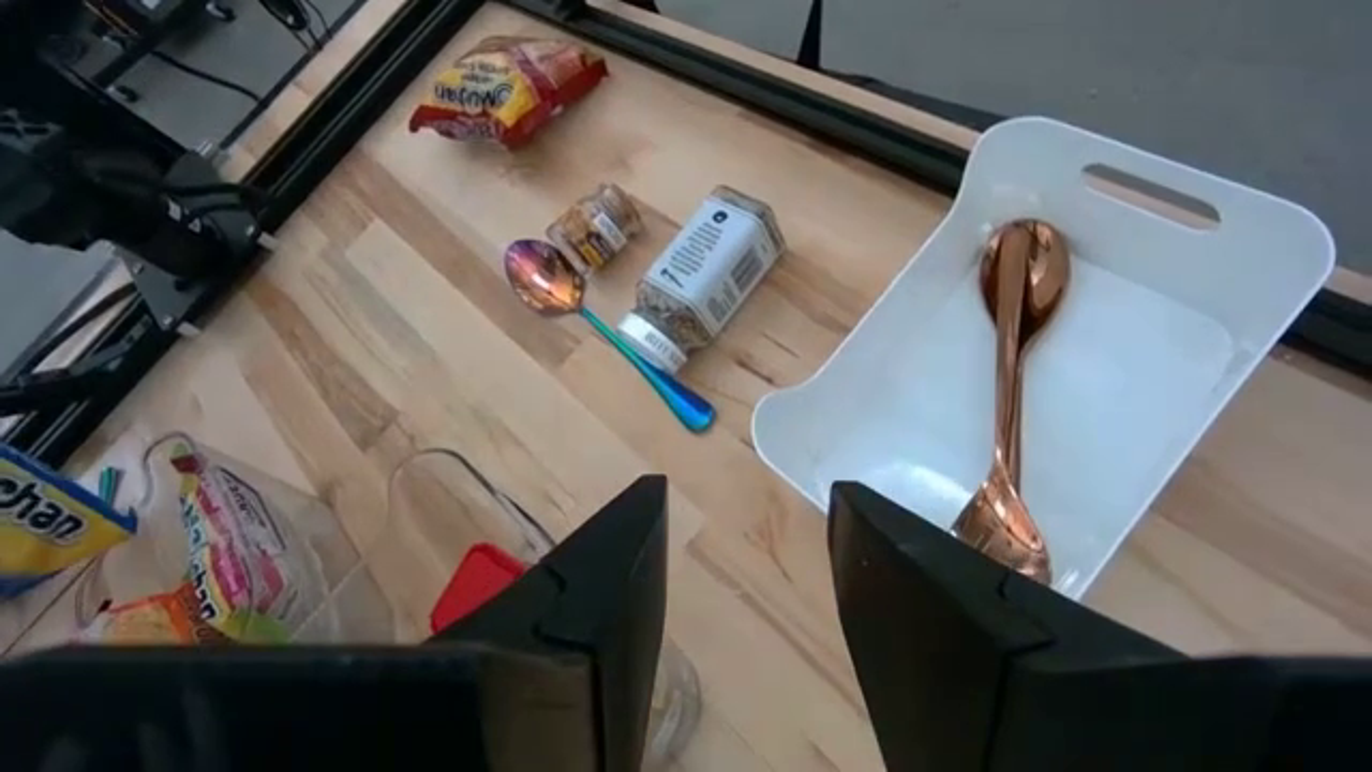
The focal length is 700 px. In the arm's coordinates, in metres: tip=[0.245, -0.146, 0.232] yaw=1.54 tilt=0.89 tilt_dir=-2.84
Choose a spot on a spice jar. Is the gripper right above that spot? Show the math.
Spice jar: at (708, 262)
Going straight down, the gripper lands at: (909, 661)
Gap right in the picture ≈ -0.077 m
Gap up in the picture ≈ 0.208 m
Picture right, in the arm's axes = (cos(yaw), sin(yaw)) = (cos(1.54), sin(1.54)) = (0.031, 1.000)
Picture up, in the arm's axes = (-sin(yaw), cos(yaw)) = (-1.000, 0.031)
Move = gap right · picture right + gap up · picture up = -0.077 · (0.031, 1.000) + 0.208 · (-1.000, 0.031) = (-0.210, -0.071) m
Target = tip + move = (0.245, -0.146) + (-0.210, -0.071) = (0.035, -0.217) m
Distance to move = √((-0.210)² + (-0.071)²) = 0.222 m
Lined up (within 0.02 m)? 0.222 ≥ 0.02, so no
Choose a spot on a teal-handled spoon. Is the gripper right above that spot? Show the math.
Teal-handled spoon: at (678, 395)
Going straight down, the gripper lands at: (909, 661)
Gap right in the picture ≈ -0.111 m
Gap up in the picture ≈ 0.149 m
Picture right, in the arm's axes = (cos(yaw), sin(yaw)) = (cos(1.54), sin(1.54)) = (0.031, 1.000)
Picture up, in the arm's axes = (-sin(yaw), cos(yaw)) = (-1.000, 0.031)
Move = gap right · picture right + gap up · picture up = -0.111 · (0.031, 1.000) + 0.149 · (-1.000, 0.031) = (-0.152, -0.106) m
Target = tip + move = (0.245, -0.146) + (-0.152, -0.106) = (0.093, -0.252) m
Distance to move = √((-0.152)² + (-0.106)²) = 0.185 m
Lined up (within 0.02 m)? 0.185 ≥ 0.02, so no
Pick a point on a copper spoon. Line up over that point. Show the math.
Copper spoon: at (1010, 408)
Going straight down, the gripper lands at: (909, 661)
Gap right in the picture ≈ 0.061 m
Gap up in the picture ≈ 0.105 m
Picture right, in the arm's axes = (cos(yaw), sin(yaw)) = (cos(1.54), sin(1.54)) = (0.031, 1.000)
Picture up, in the arm's axes = (-sin(yaw), cos(yaw)) = (-1.000, 0.031)
Move = gap right · picture right + gap up · picture up = 0.061 · (0.031, 1.000) + 0.105 · (-1.000, 0.031) = (-0.103, 0.064) m
Target = tip + move = (0.245, -0.146) + (-0.103, 0.064) = (0.142, -0.082) m
Distance to move = √((-0.103)² + 0.064²) = 0.121 m
Already lined up (within 0.02 m)? 0.121 ≥ 0.02, so no
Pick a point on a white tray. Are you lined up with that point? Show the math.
White tray: at (1201, 367)
Going straight down, the gripper lands at: (909, 661)
Gap right in the picture ≈ 0.144 m
Gap up in the picture ≈ 0.120 m
Picture right, in the arm's axes = (cos(yaw), sin(yaw)) = (cos(1.54), sin(1.54)) = (0.031, 1.000)
Picture up, in the arm's axes = (-sin(yaw), cos(yaw)) = (-1.000, 0.031)
Move = gap right · picture right + gap up · picture up = 0.144 · (0.031, 1.000) + 0.120 · (-1.000, 0.031) = (-0.116, 0.148) m
Target = tip + move = (0.245, -0.146) + (-0.116, 0.148) = (0.129, 0.002) m
Distance to move = √((-0.116)² + 0.148²) = 0.188 m
Lined up (within 0.02 m)? 0.188 ≥ 0.02, so no
